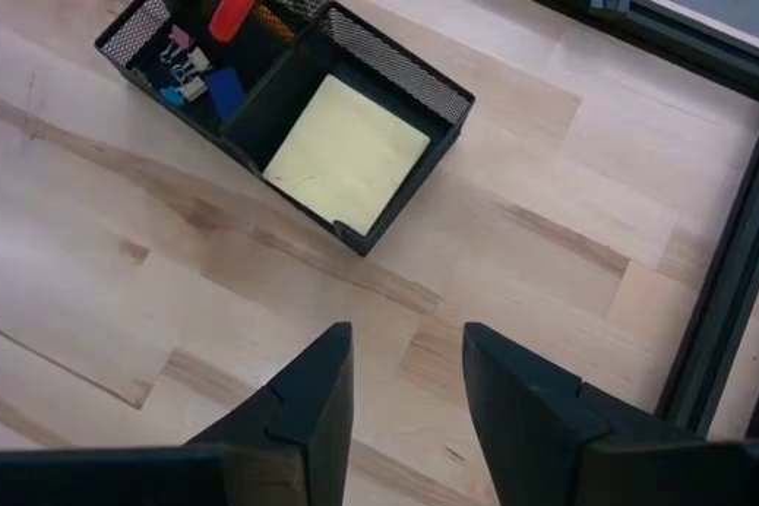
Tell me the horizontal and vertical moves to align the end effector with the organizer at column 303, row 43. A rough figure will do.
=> left 5 cm; up 8 cm
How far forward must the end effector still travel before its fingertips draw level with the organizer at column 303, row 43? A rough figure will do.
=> 21 cm
